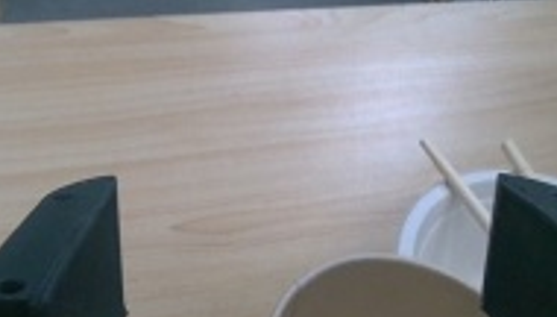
The z-distance from the camera to the point at (417, 209) is 254 millimeters.
The z-distance from the camera to the point at (133, 218) is 289 millimeters.
The z-distance from the camera to the point at (294, 98) is 376 millimeters.
The z-distance from the camera to the point at (414, 1) is 1842 millimeters.
The z-distance from the camera to the point at (376, 136) is 361 millimeters.
